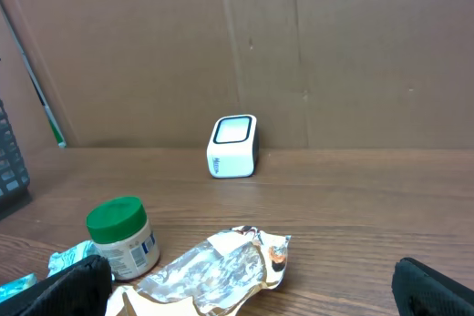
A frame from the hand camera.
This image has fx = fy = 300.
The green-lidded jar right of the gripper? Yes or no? No
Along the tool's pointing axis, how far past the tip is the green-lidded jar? ~19.3 cm
